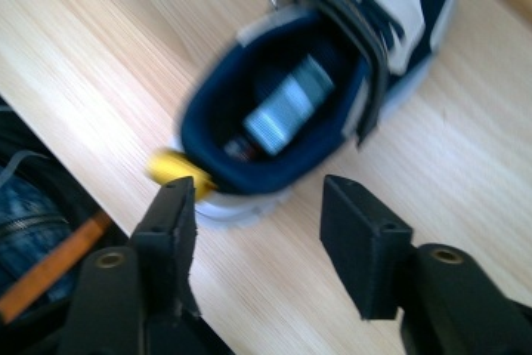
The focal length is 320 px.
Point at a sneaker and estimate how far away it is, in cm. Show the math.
Pixel: (324, 65)
Edge pixels: (260, 21), (349, 138)
Span in pixels = sqrt((349 - 260)^2 + (138 - 21)^2) = 147 px
Actual span: about 7.3 cm
Distance from the camera = focal length * actual span / span in pixels = 320 * 7.3 / 147 = 15.9 cm
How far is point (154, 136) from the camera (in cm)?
23.6
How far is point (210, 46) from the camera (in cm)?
23.8
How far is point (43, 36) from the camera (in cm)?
24.7
